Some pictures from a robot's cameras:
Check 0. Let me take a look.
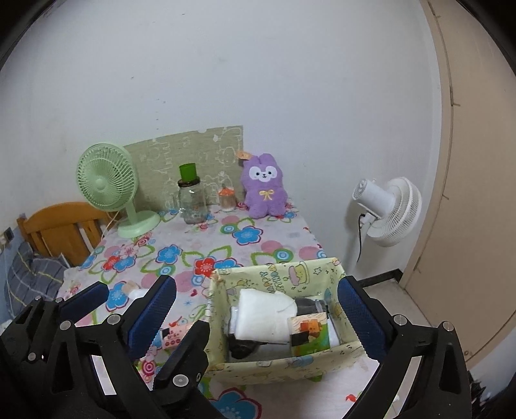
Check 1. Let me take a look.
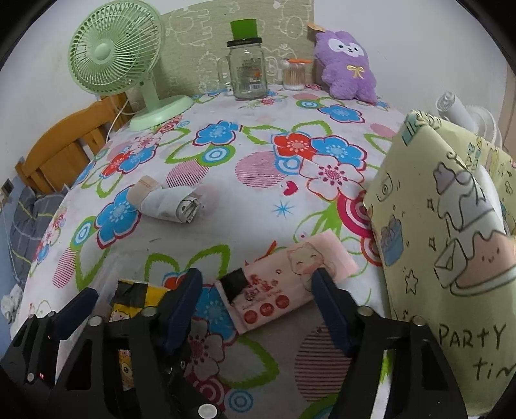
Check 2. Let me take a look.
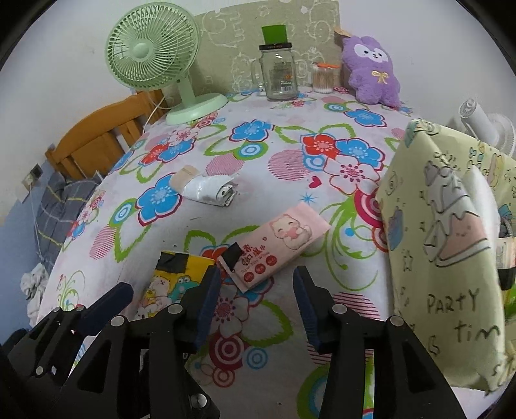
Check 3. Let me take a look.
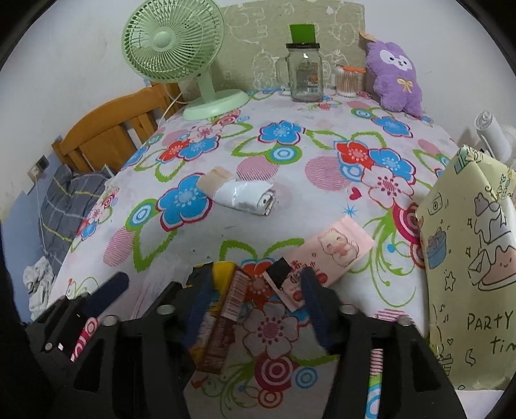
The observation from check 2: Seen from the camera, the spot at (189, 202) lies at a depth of 22.1 cm.
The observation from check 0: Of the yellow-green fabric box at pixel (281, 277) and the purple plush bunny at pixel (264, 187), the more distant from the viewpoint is the purple plush bunny.
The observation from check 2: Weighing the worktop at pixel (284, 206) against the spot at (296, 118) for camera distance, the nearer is the worktop at pixel (284, 206).
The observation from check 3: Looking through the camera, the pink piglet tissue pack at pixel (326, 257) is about 14.4 cm away.
